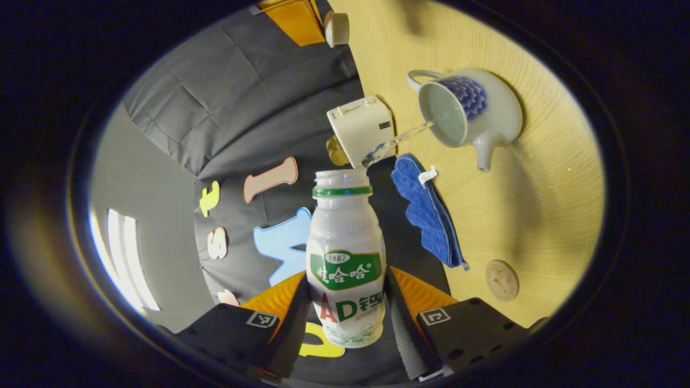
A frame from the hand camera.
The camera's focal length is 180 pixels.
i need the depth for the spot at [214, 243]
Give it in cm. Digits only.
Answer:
76.2
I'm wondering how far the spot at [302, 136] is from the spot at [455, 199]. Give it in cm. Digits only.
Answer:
70.9
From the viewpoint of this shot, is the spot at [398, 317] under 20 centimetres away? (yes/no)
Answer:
Yes
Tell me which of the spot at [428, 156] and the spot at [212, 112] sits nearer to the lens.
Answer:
spot at [428, 156]
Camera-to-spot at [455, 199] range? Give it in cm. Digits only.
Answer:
28.5
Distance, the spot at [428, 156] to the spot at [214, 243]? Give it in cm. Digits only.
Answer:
111.6
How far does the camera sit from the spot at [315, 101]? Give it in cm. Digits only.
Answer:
68.2
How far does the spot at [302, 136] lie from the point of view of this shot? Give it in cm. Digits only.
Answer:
75.1
